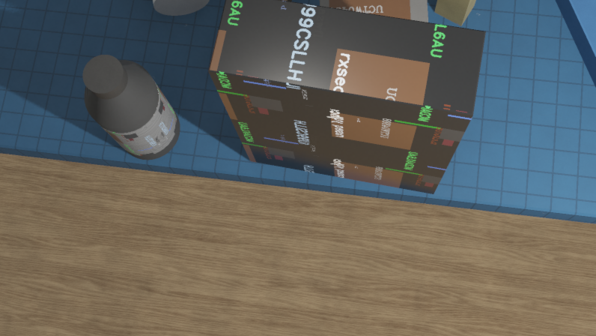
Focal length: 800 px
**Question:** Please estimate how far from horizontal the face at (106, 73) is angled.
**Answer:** about 0 degrees

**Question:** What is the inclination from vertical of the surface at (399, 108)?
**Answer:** about 0 degrees

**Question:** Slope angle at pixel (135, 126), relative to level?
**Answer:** about 88 degrees

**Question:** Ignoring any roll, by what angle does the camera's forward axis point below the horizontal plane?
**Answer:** about 76 degrees

